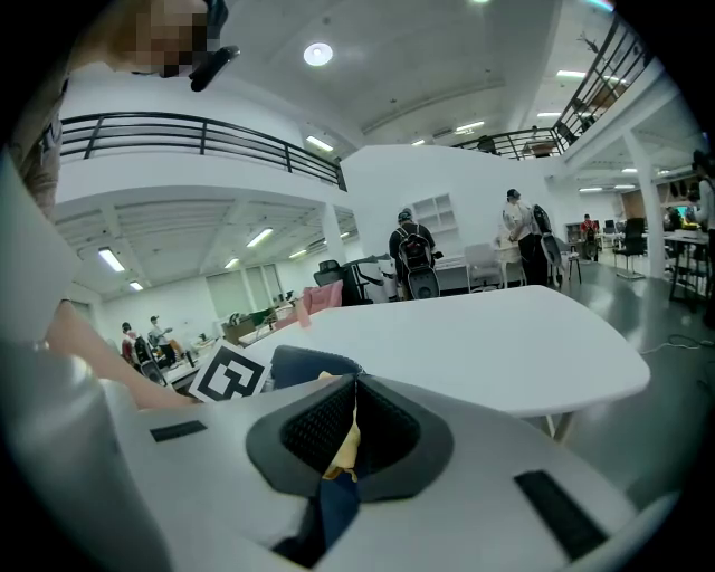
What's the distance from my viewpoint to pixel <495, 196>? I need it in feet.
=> 8 ft
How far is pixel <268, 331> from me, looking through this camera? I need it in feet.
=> 6 ft
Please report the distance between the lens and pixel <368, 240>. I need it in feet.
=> 12 ft
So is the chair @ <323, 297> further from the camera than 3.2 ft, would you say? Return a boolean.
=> true
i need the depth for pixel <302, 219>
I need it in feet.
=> 13 ft
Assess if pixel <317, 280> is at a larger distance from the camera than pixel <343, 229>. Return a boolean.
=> false
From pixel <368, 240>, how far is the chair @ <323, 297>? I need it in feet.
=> 7 ft
